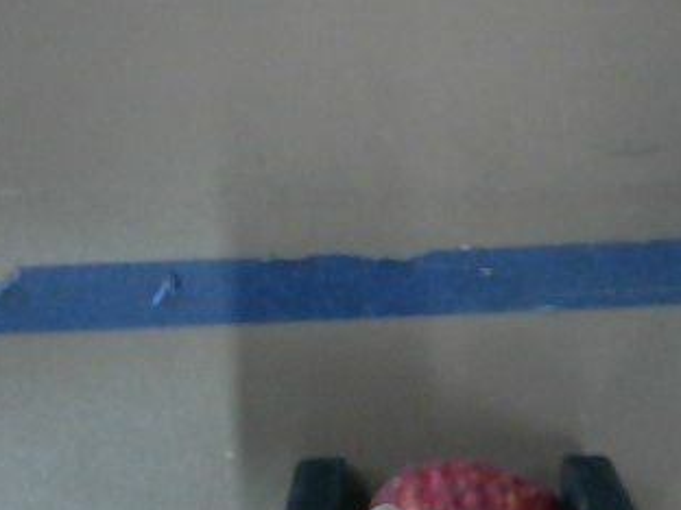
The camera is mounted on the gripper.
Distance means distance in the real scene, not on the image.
How far is pixel column 208, row 96 located from pixel column 361, row 129? Answer: 2 cm
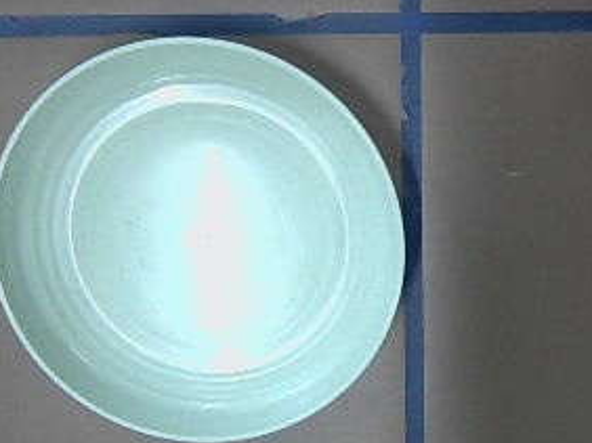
How far is pixel column 185, row 45 located from pixel column 217, row 1? Answer: 3 cm
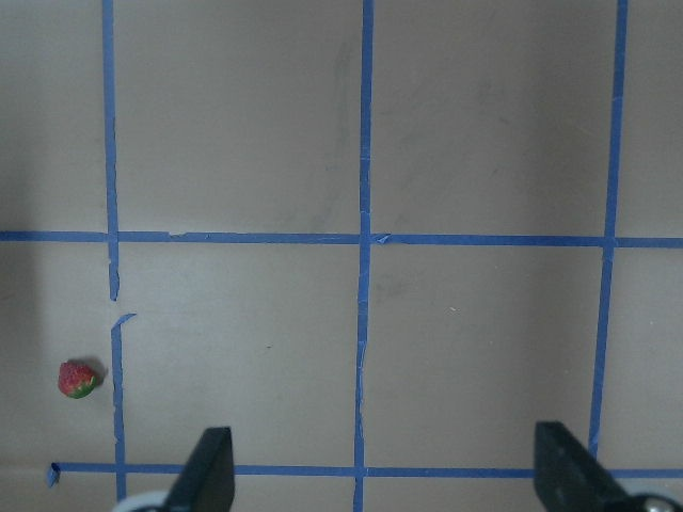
How far is pixel column 489, row 226 located from pixel column 100, row 65? Answer: 40 cm
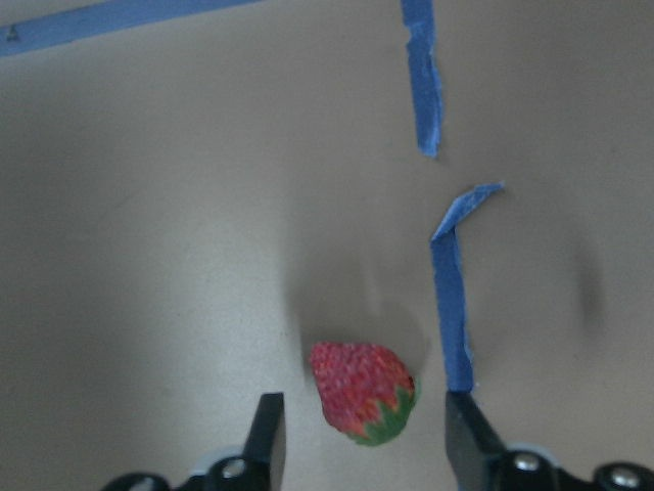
How far is pixel column 16, row 225 located from pixel column 133, row 342? Answer: 6 cm
